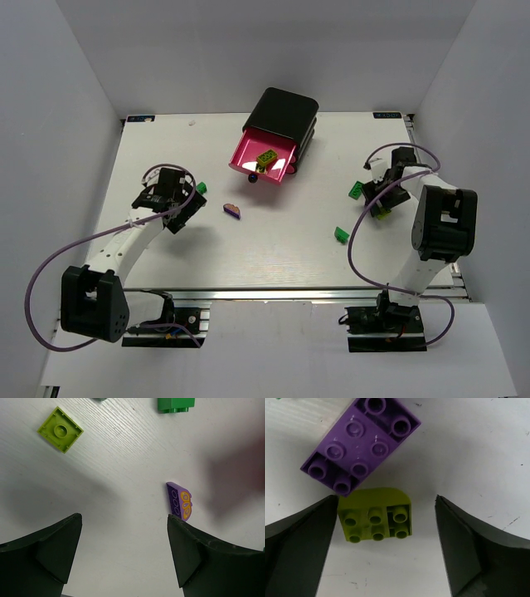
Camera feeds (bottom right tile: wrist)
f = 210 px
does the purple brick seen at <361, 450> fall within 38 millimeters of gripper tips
No
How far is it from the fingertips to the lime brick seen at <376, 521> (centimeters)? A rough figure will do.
2 centimeters
